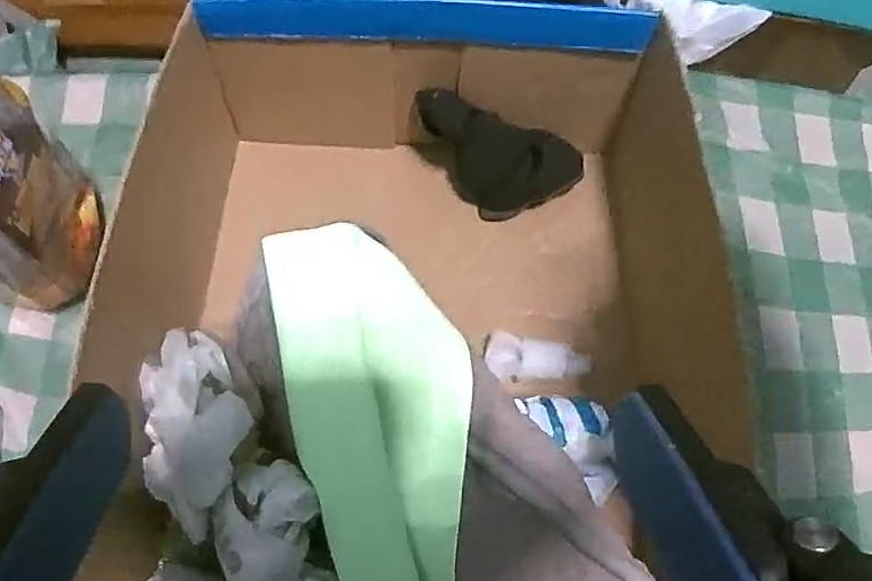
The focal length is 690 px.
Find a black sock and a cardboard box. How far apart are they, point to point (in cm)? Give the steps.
Black sock: at (492, 152), depth ≈ 33.5 cm
Cardboard box: at (160, 163), depth ≈ 28.5 cm
Difference in the image plane ≈ 15.0 cm
Depth difference = 33.5 − 28.5 = 5.0 cm
Distance = √(difference in the image plane² + depth difference²) = √(15.0² + 5.0²) = 15.8 cm
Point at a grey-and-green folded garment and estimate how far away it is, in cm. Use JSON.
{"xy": [374, 400], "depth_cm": 24.0}
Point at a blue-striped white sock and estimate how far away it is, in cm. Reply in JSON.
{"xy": [571, 422], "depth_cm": 25.6}
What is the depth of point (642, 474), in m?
0.10
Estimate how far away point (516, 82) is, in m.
0.33
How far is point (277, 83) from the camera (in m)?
0.35
